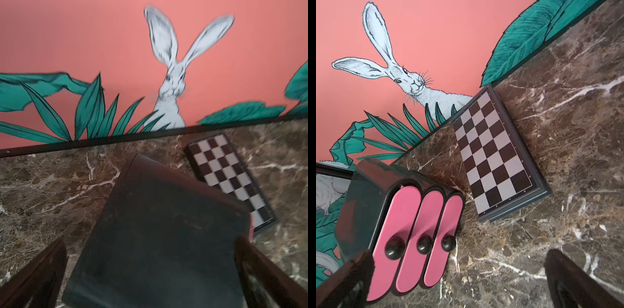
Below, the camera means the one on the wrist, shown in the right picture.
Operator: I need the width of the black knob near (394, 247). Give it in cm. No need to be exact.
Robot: 3 centimeters.
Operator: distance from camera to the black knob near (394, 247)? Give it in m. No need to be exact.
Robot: 0.27 meters.
